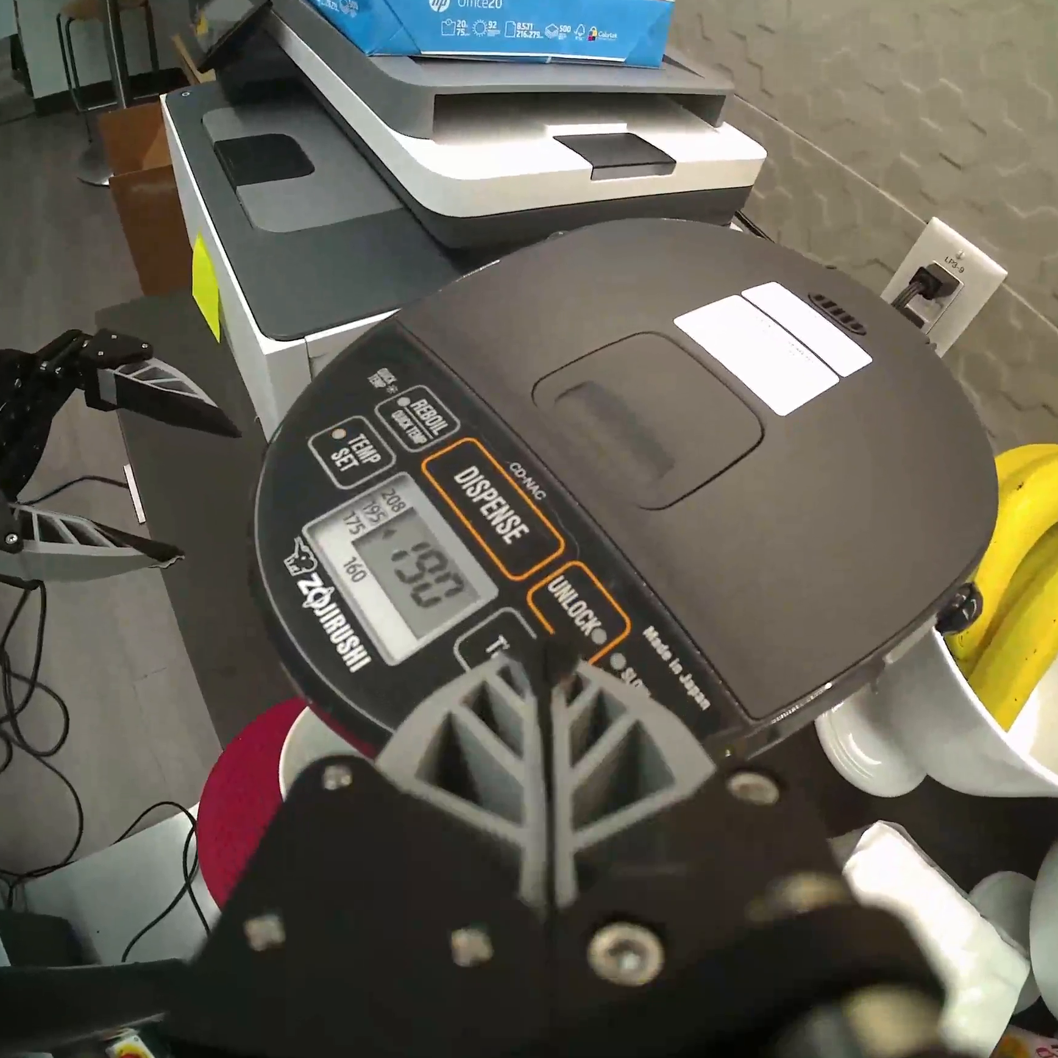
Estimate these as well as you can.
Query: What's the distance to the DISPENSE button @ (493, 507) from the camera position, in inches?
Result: 6.2in
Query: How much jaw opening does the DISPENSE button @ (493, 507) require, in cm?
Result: 1.9cm
